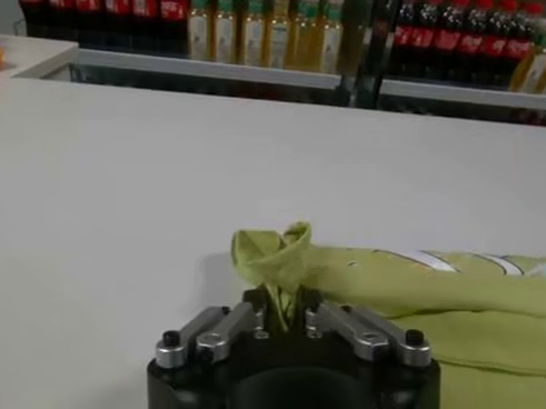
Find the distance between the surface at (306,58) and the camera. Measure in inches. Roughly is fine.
41 in or so.

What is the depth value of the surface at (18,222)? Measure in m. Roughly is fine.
It's roughly 0.27 m from the lens.

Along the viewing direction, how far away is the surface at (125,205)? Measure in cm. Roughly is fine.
The camera is 30 cm from the surface at (125,205).

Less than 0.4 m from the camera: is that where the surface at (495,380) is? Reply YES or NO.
YES.

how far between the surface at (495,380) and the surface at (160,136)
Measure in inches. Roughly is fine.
My estimate is 15 in.

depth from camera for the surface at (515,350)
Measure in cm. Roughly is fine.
It's roughly 21 cm from the lens.

